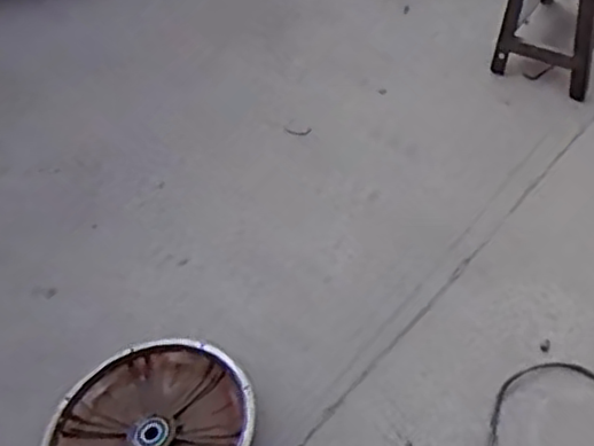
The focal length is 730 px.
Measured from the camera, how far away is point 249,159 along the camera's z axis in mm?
1115

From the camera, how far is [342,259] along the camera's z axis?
958 millimetres

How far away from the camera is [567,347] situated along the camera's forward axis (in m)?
0.837

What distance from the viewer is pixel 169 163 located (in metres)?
1.111

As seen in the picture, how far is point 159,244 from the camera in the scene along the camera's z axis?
1.005 metres

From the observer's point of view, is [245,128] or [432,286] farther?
[245,128]

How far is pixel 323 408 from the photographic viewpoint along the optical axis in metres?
0.836

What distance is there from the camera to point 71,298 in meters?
0.982

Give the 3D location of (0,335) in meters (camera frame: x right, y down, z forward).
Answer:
(-0.351, 0.130, 0.962)

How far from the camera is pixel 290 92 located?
1211 mm

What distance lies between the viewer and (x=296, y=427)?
2.711 feet

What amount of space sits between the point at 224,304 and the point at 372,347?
0.636ft

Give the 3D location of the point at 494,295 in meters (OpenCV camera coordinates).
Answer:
(0.247, 0.089, 0.894)

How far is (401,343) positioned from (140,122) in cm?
58.2

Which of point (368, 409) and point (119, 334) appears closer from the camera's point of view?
point (368, 409)

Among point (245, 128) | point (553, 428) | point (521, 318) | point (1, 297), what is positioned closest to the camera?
point (553, 428)

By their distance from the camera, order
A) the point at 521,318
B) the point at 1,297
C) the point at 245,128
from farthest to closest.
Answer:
the point at 245,128, the point at 1,297, the point at 521,318

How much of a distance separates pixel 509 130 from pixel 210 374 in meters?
0.566

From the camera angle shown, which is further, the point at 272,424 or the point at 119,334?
the point at 119,334

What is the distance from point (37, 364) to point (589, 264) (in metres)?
0.688

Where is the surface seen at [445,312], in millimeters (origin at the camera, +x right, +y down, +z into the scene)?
(183, 108, 887)

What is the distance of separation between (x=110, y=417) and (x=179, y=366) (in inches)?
3.30

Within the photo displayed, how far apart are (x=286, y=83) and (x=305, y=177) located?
0.777 ft
